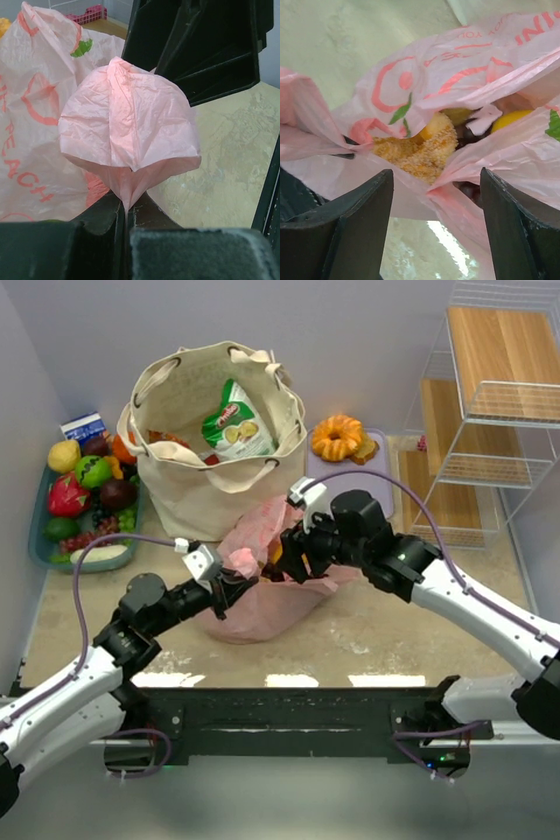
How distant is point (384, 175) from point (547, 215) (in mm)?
83

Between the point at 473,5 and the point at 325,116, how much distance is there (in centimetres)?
32.0

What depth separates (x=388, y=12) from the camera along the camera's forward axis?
1.431 ft

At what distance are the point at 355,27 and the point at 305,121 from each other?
0.371 metres

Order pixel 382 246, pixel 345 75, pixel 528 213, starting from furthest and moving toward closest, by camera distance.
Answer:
pixel 345 75
pixel 382 246
pixel 528 213

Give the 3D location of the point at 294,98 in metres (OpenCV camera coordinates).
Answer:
(-0.062, -0.021, 0.124)

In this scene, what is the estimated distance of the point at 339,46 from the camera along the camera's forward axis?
449 mm

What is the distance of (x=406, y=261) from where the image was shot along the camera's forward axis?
35.3 cm

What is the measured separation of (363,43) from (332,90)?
3.98 inches

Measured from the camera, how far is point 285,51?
47.8cm

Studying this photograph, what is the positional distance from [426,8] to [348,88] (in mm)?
196

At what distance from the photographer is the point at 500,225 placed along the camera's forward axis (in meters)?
0.098

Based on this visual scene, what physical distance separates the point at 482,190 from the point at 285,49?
49.6 cm

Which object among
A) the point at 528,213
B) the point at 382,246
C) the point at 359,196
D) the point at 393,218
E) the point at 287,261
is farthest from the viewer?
the point at 393,218

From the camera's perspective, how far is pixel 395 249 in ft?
1.184

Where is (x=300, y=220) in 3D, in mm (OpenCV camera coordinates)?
(-35, 24, 72)

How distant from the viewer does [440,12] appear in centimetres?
41.0

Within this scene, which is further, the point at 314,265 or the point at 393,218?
the point at 393,218

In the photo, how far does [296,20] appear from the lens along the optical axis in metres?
0.486

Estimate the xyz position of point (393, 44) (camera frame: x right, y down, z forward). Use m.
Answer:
(-0.046, -0.166, 0.422)

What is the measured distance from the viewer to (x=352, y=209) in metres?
0.085

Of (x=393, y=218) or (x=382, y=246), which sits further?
(x=393, y=218)

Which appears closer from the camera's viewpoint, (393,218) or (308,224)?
(308,224)
